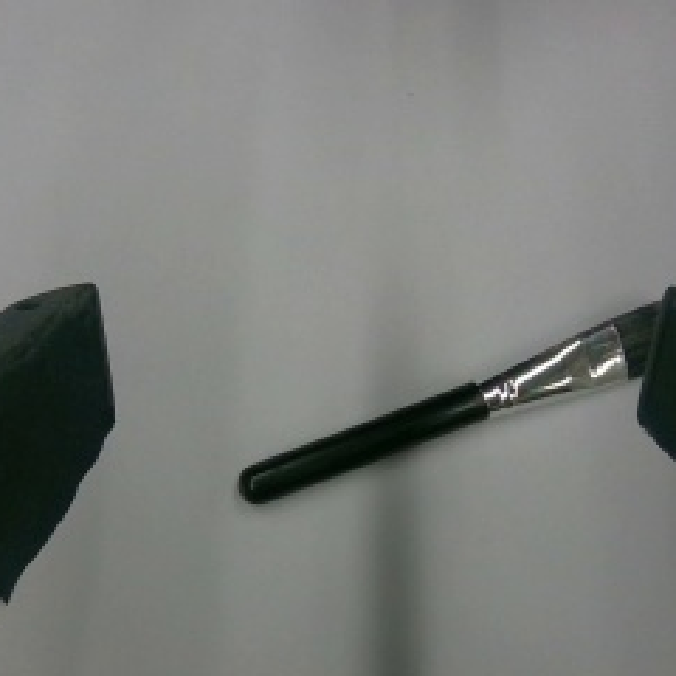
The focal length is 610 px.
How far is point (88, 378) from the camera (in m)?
0.08
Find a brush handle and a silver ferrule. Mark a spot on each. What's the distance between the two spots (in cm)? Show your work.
Brush handle: at (452, 409), depth ≈ 17.8 cm
Silver ferrule: at (581, 364), depth ≈ 18.2 cm
Gap in the image plane ≈ 4.2 cm
Depth gap = 18.2 - 17.8 = 0.4 cm
Total distance = √(gap in the image plane² + depth gap²) = √(4.2² + 0.4²) = 4.2 cm
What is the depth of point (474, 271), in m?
0.20
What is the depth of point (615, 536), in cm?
17.4
